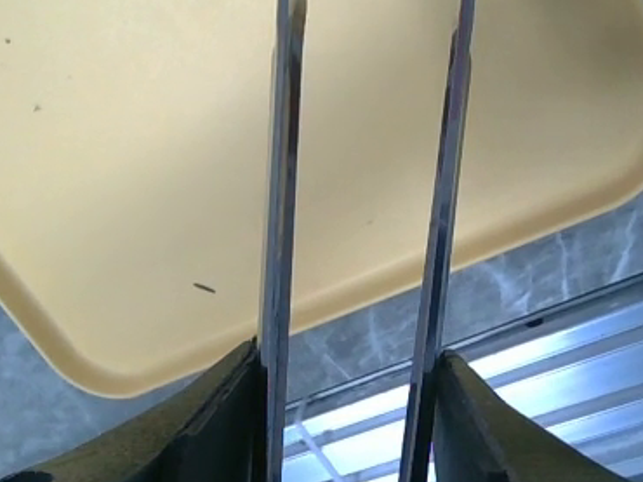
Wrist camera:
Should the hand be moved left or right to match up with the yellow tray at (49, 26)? left
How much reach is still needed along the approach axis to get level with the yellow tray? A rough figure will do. approximately 17 centimeters
